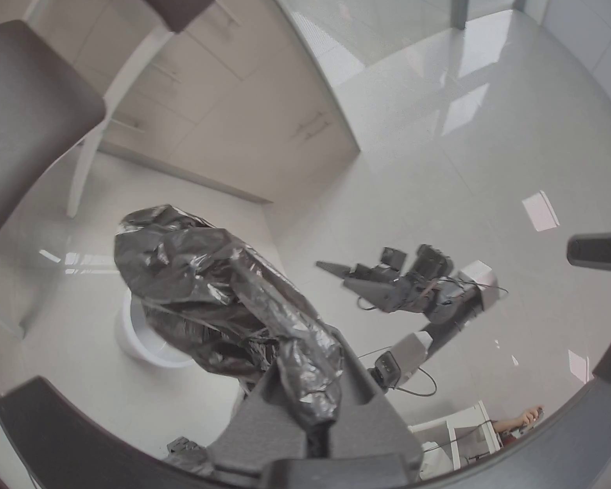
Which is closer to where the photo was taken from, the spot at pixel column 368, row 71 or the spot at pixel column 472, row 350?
the spot at pixel column 472, row 350

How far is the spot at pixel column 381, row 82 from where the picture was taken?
105 cm

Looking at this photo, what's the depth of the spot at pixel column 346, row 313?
113 cm

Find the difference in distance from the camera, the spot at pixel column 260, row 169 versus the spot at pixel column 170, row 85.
57 cm

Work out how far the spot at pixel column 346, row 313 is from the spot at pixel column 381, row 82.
151 cm

